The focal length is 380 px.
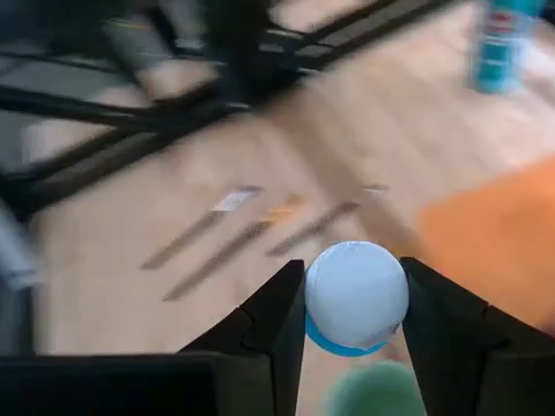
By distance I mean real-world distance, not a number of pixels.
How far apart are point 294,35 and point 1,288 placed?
51.4 cm

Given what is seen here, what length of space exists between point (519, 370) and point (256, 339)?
0.039 meters

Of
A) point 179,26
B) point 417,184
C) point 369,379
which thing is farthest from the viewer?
point 179,26

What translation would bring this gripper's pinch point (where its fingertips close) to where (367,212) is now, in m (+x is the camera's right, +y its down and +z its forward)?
(0.074, -0.014, 0.292)

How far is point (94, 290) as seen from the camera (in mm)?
454

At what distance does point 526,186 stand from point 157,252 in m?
0.399

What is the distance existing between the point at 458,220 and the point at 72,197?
496mm

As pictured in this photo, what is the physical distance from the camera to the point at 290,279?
3.53 inches

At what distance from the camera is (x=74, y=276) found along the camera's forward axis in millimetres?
472

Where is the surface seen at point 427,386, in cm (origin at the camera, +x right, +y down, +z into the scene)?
(3.3, 3.9, 7.8)

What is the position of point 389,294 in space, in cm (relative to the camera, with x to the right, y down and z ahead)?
(2.8, 2.1, 9.0)

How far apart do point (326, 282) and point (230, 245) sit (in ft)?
1.128

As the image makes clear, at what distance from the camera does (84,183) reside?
1.788 ft

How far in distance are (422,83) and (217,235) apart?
12.62 inches

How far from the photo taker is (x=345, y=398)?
23.5 centimetres

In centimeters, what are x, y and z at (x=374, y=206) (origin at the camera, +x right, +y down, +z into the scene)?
(10.6, -0.2, 40.0)

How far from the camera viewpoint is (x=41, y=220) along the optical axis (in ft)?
1.771

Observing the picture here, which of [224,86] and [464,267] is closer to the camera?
[464,267]

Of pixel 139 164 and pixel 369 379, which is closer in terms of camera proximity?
pixel 369 379

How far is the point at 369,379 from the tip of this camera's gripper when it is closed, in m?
0.159

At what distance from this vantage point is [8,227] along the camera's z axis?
498 millimetres

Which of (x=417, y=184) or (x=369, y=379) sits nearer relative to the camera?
(x=369, y=379)

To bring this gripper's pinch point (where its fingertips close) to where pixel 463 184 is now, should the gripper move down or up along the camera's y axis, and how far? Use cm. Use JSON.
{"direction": "up", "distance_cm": 4.4}

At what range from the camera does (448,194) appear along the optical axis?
0.382 metres

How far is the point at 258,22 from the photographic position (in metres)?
0.453

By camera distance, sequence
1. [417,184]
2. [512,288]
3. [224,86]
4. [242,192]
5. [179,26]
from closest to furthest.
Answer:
[512,288], [417,184], [242,192], [224,86], [179,26]

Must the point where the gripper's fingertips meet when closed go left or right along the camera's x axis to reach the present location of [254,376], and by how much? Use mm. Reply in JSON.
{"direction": "left", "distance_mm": 27}
